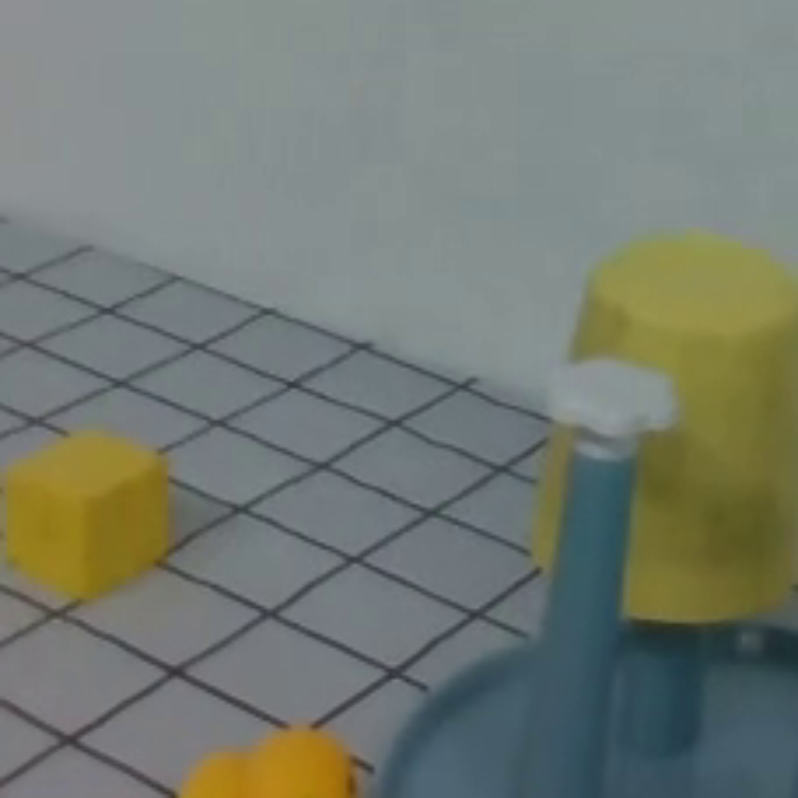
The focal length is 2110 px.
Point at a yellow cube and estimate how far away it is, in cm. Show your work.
Location: (89, 495)
Endpoints: (84, 432), (84, 596)
Apparent size = 596 - 432 = 164 px
True size ≈ 4.4 cm
Distance = focal length · true size / apparent size = 2110 · 4.4 / 164 = 56.6 cm
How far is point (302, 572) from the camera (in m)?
0.58
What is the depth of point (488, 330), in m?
0.70
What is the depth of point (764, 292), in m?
0.48
